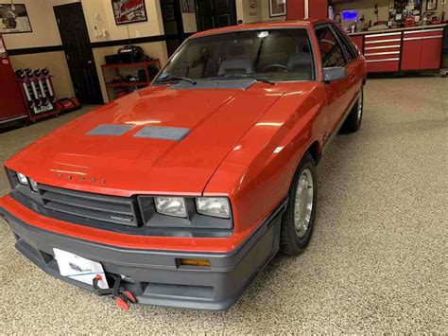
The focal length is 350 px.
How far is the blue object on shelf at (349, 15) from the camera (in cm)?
770.7
